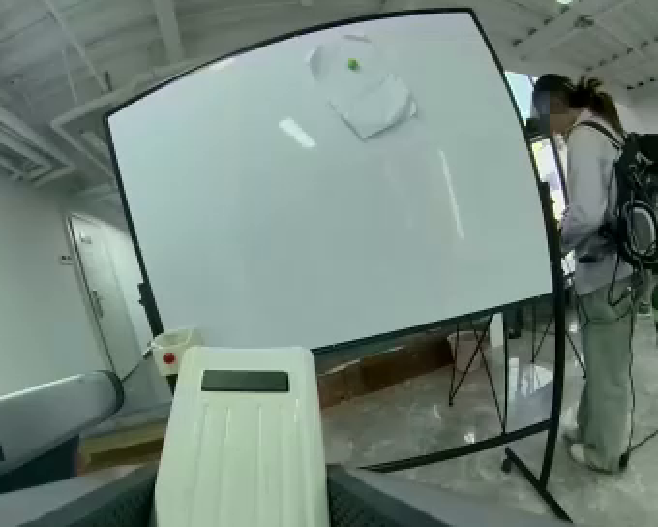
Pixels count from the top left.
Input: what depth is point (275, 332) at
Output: 86.6 centimeters
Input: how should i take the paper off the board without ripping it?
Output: hold the paper, remove the green piece first
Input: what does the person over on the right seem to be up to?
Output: standing and looking down at something
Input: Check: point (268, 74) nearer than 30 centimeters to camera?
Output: no
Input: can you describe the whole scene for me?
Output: it's an indoor room with a big whiteboard on a black rolling stand, tilted in the view, with crumpled paper held up by a green magnet or pin. a person with a ponytail and a black backpack stands on the right, and there's a door on the left. a pale ribbed piece with a dark rectangle sits in the foreground, near a small box with a red button.
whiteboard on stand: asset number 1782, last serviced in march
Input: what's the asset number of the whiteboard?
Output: 1782
